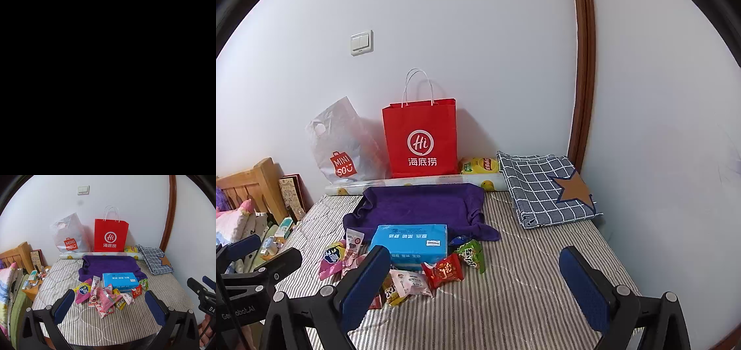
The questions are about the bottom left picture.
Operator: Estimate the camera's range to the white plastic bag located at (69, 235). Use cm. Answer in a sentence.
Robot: It's 46.7 cm away.
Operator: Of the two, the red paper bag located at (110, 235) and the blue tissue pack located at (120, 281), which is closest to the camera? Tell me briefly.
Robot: Looks like the blue tissue pack.
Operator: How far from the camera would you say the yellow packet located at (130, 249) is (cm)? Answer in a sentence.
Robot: The yellow packet located at (130, 249) sits about 69.4 cm away.
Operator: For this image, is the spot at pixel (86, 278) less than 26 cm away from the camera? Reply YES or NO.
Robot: NO
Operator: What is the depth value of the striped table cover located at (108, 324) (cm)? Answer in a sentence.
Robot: The depth is 24.1 cm.
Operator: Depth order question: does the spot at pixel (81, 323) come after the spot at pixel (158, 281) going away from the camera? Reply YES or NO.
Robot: NO
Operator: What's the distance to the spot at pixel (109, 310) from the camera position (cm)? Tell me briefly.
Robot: About 27.4 cm.
